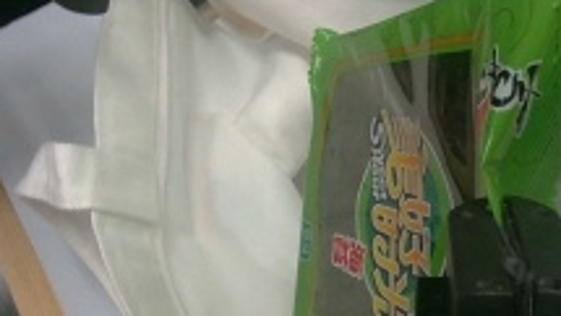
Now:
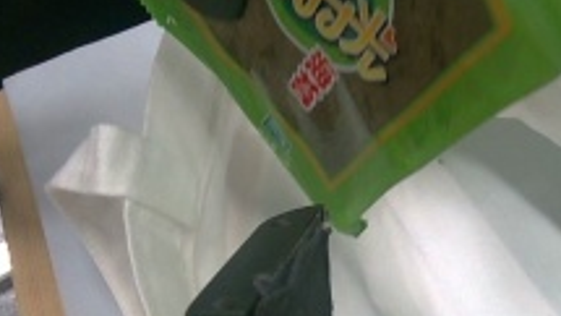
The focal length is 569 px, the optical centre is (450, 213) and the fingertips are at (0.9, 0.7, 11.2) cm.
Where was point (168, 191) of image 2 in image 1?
[129, 196]
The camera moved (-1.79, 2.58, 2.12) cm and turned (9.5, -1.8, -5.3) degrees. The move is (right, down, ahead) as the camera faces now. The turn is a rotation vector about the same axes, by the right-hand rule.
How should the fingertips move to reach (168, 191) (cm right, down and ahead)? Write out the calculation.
Match in image 1: (129, 196)
Lens distortion: small
Without the rotation = (129, 196) rotated by (-9.5, 1.8, 5.3) degrees = (149, 262)
Parallax in y = 262 - 191 = 71 px
Pixels from centre = 262 - 213 = 49 px
Depth = (focal length × move down - pixels from centre × move ahead) / parallax = (569 × 2.58 - 49 × 2.12) / 71 = (1468.02 - 103.88) / 71 = 1364.14 / 71 = 19.2 cm
Right of the camera = (x - centre x) × depth / focal length = (168 - 450) × 19.2 / 569 = -9.5 cm
Down from the camera = (y - centre y) × depth / focal length = (191 - 213) × 19.2 / 569 = -0.7 cm
Offset = (right, down, depth) - fingertips = (-9.5, -0.7, 19.2) - (0.9, 0.7, 11.2) = (-10.4, -1.4, 8.0) cm
Between the fingers? no
